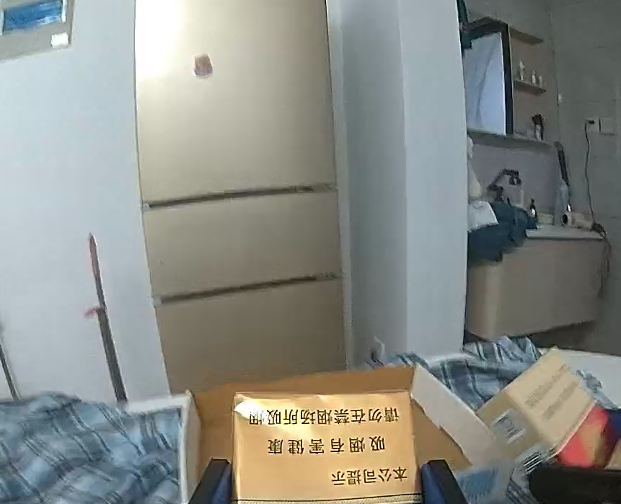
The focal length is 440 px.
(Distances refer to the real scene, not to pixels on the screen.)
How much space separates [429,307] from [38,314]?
4.749 ft

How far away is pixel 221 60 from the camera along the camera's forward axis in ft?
3.59

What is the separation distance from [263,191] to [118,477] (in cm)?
92.4

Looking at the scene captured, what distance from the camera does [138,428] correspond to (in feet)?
1.34

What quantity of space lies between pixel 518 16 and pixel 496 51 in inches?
12.33

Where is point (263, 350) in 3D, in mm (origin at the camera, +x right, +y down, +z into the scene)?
(-133, 275, 1219)

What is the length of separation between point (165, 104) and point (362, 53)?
852mm

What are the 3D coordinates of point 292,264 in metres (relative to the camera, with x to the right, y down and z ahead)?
(-0.049, 0.033, 1.220)

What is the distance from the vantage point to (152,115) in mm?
1060

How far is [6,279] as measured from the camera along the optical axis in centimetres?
140.9

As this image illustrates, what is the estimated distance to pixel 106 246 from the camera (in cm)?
152.8

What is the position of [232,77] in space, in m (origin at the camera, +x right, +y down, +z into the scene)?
(-0.204, -0.472, 1.107)

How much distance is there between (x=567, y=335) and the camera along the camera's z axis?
82.62 inches

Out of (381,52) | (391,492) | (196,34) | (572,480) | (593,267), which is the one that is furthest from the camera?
(593,267)

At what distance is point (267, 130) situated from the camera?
115.5 cm

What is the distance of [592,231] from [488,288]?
0.68m

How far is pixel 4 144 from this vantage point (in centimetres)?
135.7

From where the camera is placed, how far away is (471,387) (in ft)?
1.51

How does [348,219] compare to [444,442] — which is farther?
[348,219]

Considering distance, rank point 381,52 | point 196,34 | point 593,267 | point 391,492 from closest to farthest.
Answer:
point 391,492 → point 196,34 → point 381,52 → point 593,267

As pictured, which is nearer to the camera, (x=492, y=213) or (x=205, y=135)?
(x=205, y=135)

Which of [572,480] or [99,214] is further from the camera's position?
[99,214]

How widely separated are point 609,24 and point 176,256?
225.7 centimetres
